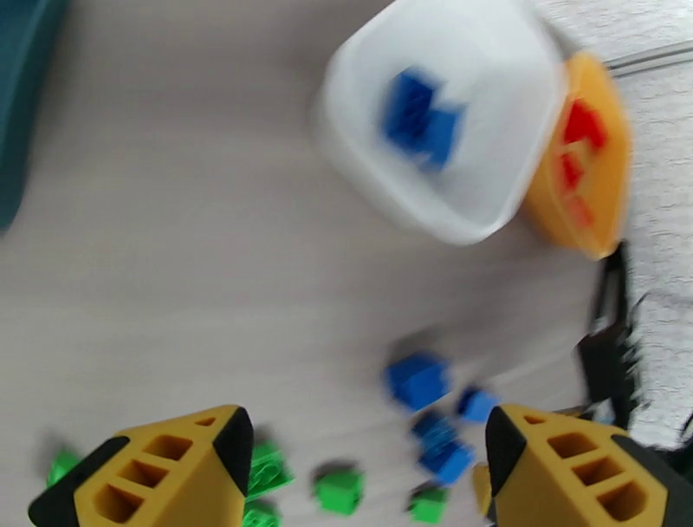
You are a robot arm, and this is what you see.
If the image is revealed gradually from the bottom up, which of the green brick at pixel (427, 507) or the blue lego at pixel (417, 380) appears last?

the blue lego

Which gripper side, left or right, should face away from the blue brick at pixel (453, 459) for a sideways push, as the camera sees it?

left

